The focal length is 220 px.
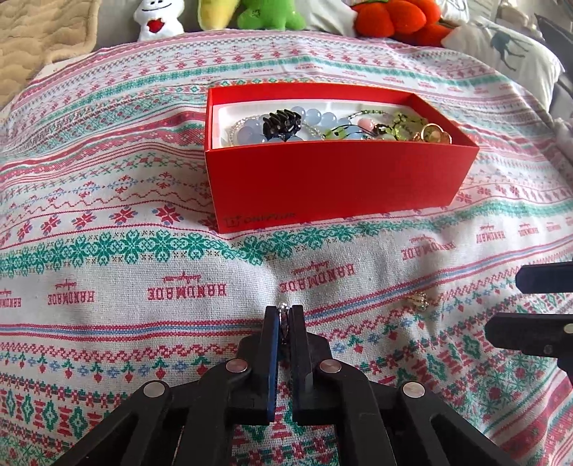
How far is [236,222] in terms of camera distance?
0.152 m

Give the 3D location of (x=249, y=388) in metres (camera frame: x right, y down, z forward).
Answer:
(-0.011, 0.045, 0.071)

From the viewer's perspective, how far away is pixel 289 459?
0.080m

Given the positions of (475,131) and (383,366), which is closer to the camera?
(383,366)

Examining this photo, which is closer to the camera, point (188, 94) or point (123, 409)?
point (123, 409)

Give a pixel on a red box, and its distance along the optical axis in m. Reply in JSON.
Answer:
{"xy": [337, 179], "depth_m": 0.142}

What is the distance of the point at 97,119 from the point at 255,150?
0.789 ft

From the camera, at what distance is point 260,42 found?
13.38 inches

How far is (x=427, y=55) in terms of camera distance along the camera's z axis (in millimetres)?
380

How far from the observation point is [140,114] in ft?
0.717

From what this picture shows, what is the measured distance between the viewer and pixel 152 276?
12.2cm

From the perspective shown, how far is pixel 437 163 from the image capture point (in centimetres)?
14.7

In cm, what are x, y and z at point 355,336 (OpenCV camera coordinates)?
(3.4, 4.7, 12.1)

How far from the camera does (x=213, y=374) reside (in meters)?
0.072

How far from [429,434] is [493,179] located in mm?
271

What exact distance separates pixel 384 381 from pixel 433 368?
0.028 meters

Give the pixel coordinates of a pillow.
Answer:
[509, 50]

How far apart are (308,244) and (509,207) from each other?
20.3 cm

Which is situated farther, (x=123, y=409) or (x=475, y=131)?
(x=475, y=131)

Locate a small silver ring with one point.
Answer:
(284, 321)
